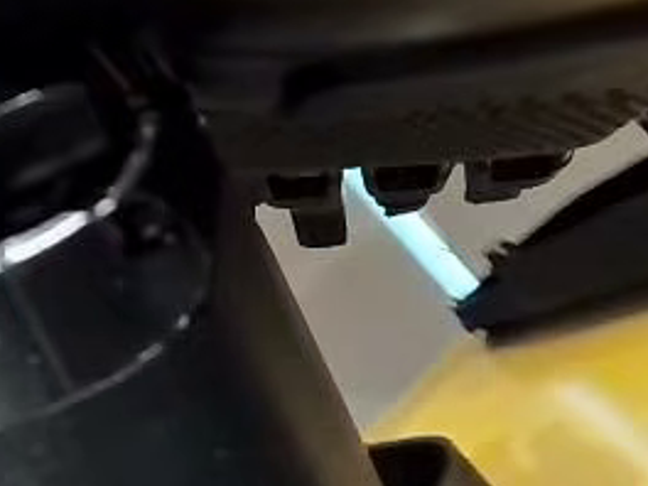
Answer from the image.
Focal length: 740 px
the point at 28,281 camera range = 50 mm
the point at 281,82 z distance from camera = 63 mm
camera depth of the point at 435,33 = 59 mm
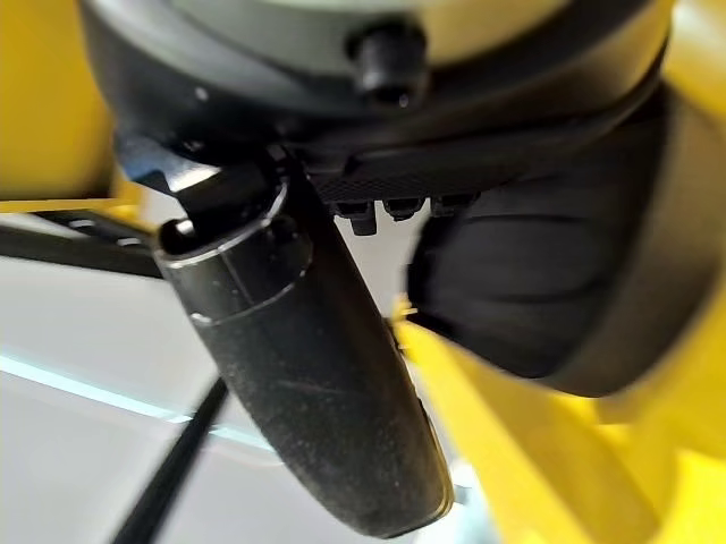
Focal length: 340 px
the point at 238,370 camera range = 57 mm
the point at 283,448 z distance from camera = 64 mm
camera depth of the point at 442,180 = 69 mm
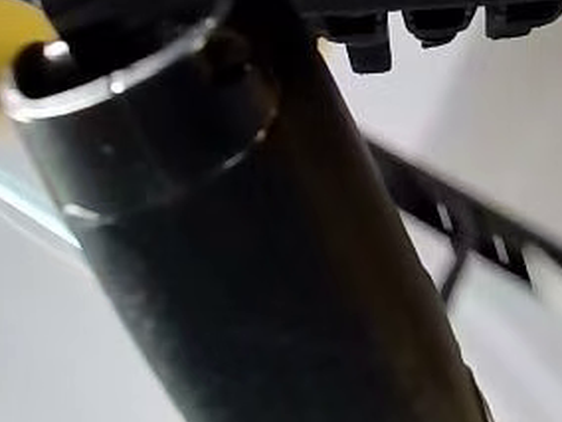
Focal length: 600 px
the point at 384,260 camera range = 62 mm
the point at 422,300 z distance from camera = 66 mm
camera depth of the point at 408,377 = 65 mm
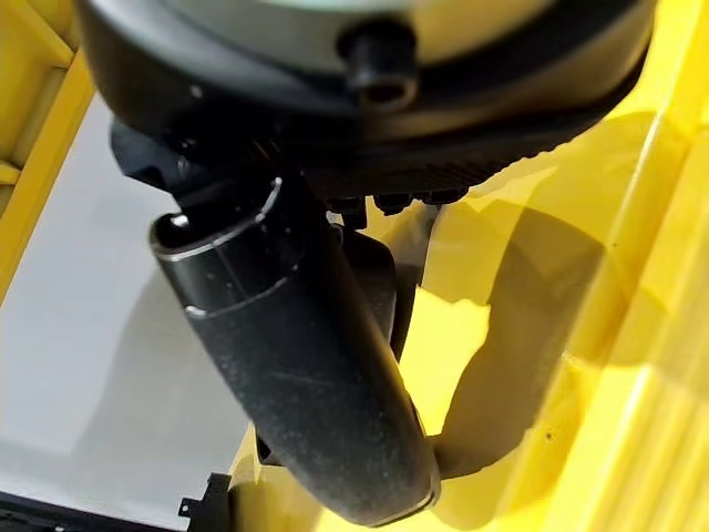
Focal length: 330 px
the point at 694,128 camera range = 84 mm
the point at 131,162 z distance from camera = 52 mm
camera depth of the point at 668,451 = 70 mm
